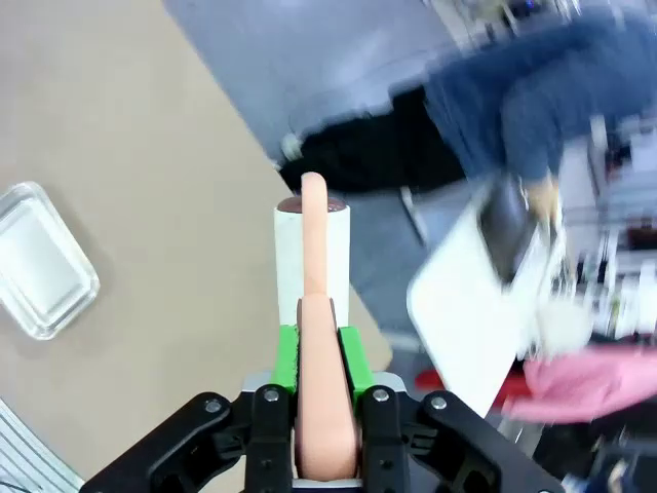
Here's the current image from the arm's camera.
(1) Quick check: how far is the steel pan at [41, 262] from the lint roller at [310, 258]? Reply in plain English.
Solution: Around 456mm.
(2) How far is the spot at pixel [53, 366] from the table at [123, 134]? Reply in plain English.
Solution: About 357mm apart.
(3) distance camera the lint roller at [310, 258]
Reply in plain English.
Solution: Roughly 167mm from the viewpoint.
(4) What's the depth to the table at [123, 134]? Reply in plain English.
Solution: Depth: 485mm.
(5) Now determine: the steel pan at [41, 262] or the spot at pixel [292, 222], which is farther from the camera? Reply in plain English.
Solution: My answer is the steel pan at [41, 262].
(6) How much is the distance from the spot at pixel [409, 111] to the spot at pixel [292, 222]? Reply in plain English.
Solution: Just about 830mm.
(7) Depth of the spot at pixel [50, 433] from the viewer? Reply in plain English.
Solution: That's 382mm.
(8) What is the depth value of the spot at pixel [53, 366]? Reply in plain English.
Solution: It's about 403mm away.
